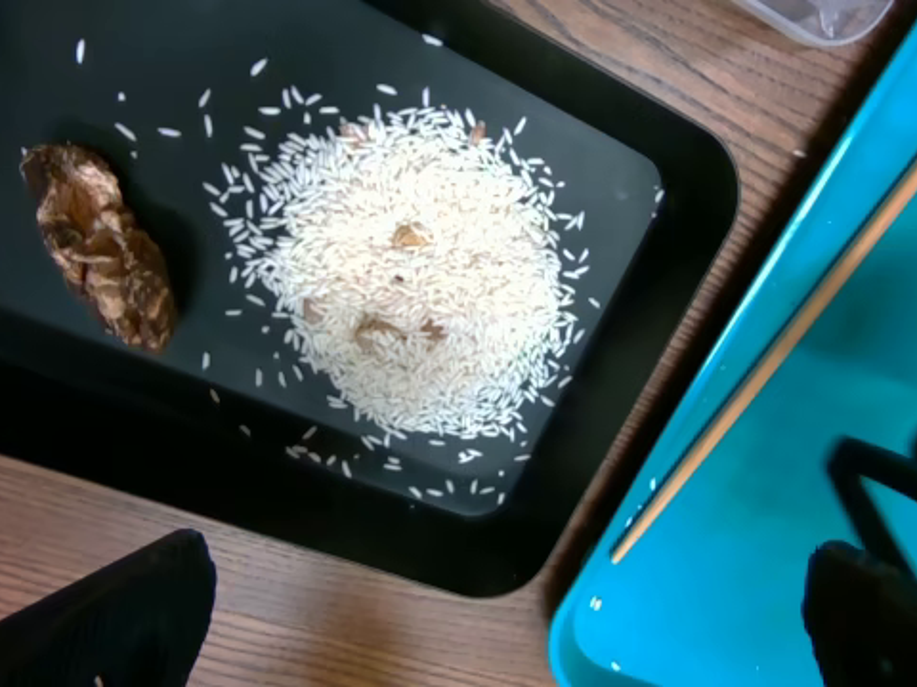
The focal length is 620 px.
Prompt: How far would my fingertips travel in a straight line to get to the black tray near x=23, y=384, in mm? Answer in JSON.
Response: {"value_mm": 213}

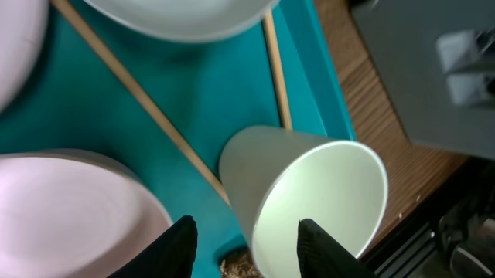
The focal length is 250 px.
Prompt: How far would my fingertips travel in a straight line to get to the teal tray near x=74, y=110, in mm? Answer in JSON.
Response: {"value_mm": 115}

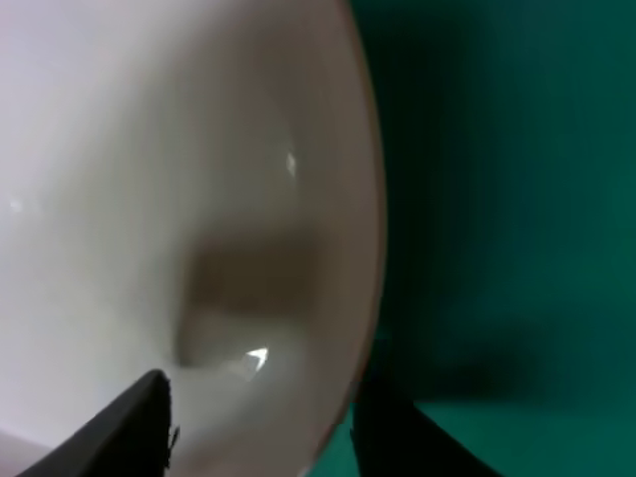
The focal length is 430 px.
Prompt: How far would my fingertips travel in a straight line to get to the bowl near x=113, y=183, in mm? Answer in JSON.
Response: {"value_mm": 57}

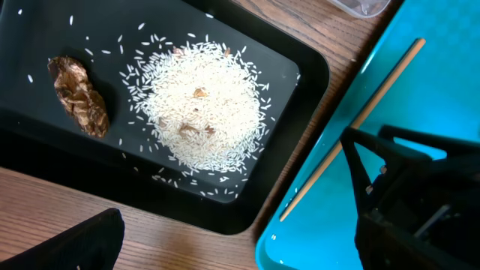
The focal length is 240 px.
Prompt: How far would my fingertips travel in a straight line to get to the teal tray near x=429, y=104, in mm? Answer in JSON.
Response: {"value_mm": 280}

